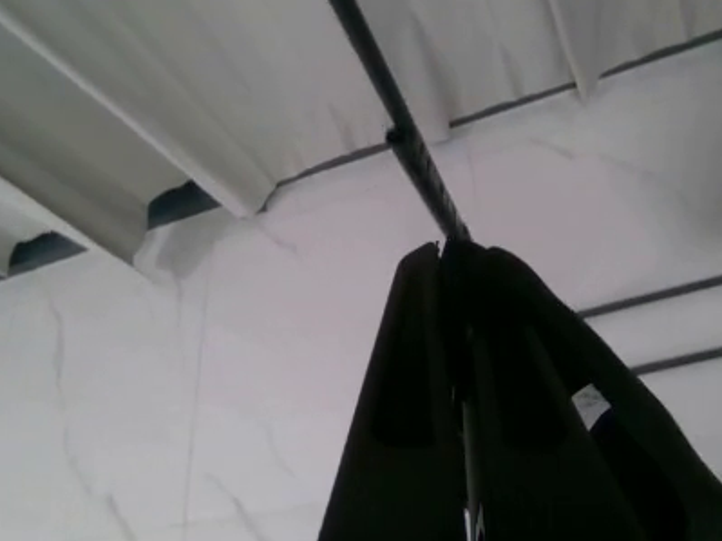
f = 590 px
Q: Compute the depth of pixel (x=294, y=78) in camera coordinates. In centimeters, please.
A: Pixel (x=294, y=78) sits about 142.7 cm away.
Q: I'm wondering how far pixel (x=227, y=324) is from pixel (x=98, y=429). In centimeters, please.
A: 44.8 cm
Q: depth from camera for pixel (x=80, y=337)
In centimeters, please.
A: Estimated at 179.4 cm.
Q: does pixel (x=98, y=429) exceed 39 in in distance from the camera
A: Yes
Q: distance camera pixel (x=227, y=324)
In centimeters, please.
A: That's 158.0 cm.
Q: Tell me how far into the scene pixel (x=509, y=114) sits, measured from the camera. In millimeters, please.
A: About 1510 mm from the camera.
